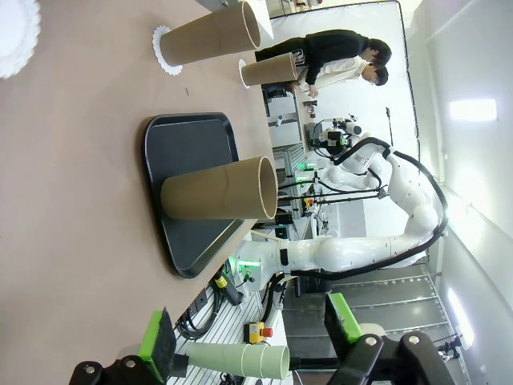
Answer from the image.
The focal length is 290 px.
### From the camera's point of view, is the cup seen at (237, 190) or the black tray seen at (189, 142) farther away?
The black tray.

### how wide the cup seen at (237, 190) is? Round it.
Around 7 cm.

